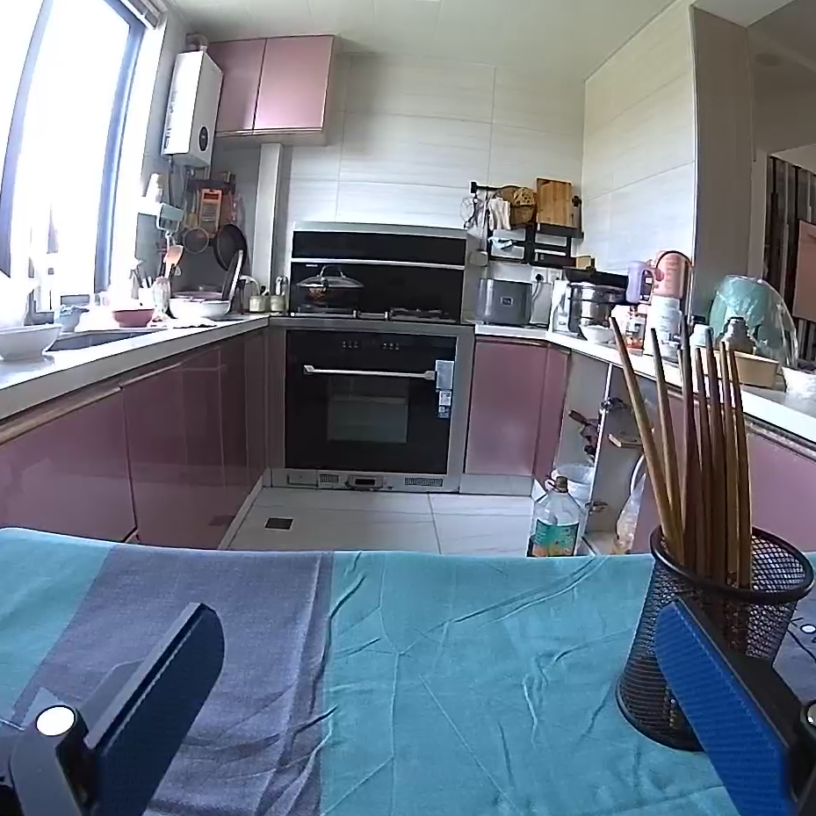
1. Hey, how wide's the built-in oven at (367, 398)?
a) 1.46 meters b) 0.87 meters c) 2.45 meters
b) 0.87 meters
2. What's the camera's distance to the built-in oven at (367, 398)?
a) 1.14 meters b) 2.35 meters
b) 2.35 meters
